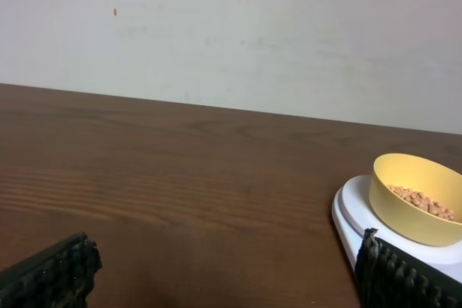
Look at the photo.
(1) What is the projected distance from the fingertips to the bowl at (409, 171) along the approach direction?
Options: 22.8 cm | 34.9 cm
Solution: 22.8 cm
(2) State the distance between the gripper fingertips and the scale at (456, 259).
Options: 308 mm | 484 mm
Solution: 308 mm
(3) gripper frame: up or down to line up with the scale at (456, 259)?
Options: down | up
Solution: down
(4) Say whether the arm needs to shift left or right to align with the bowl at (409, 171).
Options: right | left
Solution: right
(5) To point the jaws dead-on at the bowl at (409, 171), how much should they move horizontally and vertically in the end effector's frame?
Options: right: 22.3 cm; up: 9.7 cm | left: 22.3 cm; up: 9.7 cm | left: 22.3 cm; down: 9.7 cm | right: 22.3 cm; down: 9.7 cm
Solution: right: 22.3 cm; down: 9.7 cm
